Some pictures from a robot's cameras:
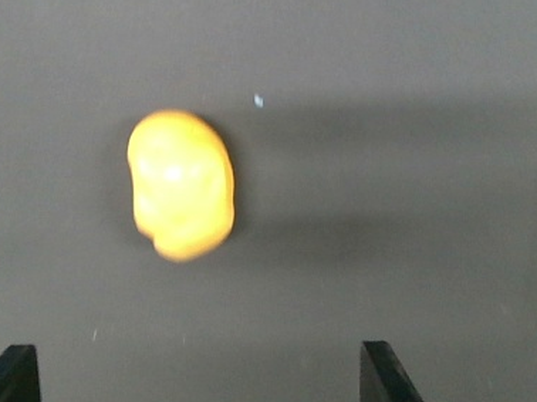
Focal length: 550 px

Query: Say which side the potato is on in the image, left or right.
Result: Left.
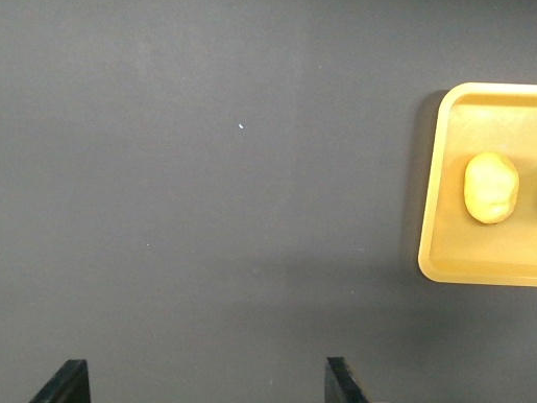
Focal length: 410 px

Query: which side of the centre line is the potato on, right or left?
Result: Right.
